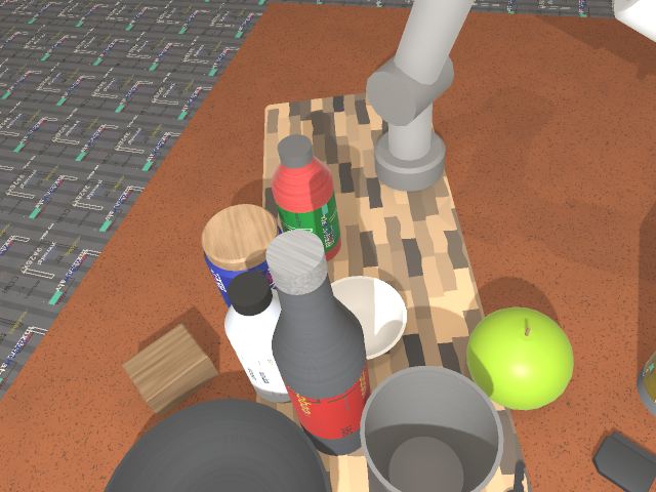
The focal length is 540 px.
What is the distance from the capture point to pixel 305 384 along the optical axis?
1.098 feet

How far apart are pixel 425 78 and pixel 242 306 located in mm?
279

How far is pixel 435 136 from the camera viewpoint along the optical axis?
61.0 centimetres

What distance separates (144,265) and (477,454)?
1.269 ft

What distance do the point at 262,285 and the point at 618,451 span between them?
29.6 centimetres

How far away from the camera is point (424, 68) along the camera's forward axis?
49.2 centimetres

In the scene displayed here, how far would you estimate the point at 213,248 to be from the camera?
0.46 metres

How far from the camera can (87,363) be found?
520mm

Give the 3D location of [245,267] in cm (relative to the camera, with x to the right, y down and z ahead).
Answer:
(-6.9, 1.8, 45.8)

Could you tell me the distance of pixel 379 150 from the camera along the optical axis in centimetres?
60.7

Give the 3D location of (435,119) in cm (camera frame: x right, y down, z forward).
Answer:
(13.5, -15.9, 68.4)

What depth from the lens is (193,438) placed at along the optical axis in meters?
0.44

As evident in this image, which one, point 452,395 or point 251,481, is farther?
point 251,481

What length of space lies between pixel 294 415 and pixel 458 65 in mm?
529

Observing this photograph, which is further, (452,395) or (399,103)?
(399,103)

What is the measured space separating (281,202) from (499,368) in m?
0.23

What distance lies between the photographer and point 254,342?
39.6 cm

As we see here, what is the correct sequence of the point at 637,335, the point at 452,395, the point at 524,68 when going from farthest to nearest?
the point at 524,68 > the point at 637,335 > the point at 452,395

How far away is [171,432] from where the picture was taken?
0.43 meters

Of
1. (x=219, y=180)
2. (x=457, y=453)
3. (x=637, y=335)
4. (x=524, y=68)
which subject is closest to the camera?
(x=457, y=453)

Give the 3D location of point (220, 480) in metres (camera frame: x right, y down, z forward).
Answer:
(-0.085, 0.187, 0.434)

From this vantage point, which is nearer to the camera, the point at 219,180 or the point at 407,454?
the point at 407,454

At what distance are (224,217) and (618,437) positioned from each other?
0.36 metres
